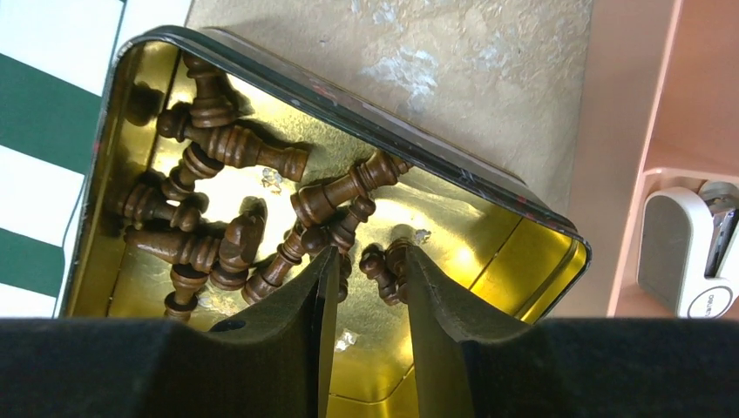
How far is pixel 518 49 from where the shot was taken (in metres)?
0.16

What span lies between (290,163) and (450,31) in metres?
0.08

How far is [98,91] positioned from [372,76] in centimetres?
10.8

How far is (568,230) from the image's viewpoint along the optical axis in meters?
0.14

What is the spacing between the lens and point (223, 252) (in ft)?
0.55

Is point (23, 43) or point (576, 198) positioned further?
point (576, 198)

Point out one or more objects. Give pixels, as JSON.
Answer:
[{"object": "gold tin", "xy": [347, 99]}]

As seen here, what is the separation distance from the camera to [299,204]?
0.16 m

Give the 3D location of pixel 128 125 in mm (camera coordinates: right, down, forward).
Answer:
(-80, -29, 121)

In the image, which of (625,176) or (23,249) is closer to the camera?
(625,176)

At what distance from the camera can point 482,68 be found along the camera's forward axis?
6.31 inches

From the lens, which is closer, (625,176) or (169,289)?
(625,176)

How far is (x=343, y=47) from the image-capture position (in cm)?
15.1

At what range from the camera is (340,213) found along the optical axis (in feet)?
0.58

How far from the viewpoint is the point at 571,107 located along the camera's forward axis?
173 millimetres

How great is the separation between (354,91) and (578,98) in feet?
0.34

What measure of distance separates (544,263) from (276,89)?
131 millimetres

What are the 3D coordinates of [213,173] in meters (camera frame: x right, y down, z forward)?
(-0.065, -0.017, 0.150)
